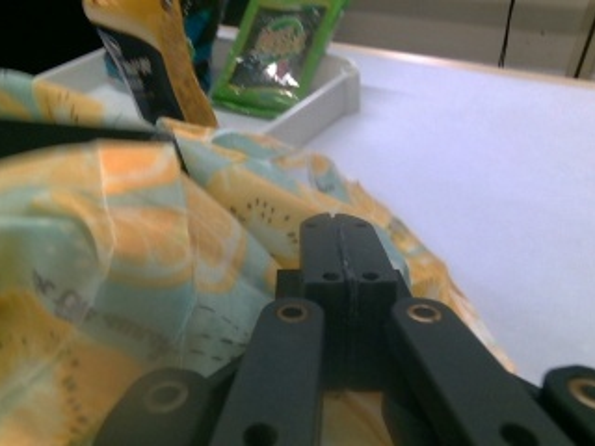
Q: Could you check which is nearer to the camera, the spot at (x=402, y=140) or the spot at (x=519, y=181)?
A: spot at (x=519, y=181)
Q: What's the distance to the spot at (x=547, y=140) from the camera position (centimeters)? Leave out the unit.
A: 29.3
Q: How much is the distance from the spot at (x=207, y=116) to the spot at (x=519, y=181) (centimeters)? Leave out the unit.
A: 22.9
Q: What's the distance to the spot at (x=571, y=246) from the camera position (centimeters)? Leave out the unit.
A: 21.9
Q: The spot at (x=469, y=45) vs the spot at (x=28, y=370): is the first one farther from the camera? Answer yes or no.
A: yes
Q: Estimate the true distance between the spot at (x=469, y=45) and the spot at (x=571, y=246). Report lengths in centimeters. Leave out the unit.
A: 140.9
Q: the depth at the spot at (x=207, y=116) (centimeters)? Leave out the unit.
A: 31.5
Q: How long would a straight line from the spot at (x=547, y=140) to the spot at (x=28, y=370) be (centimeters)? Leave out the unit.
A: 33.0
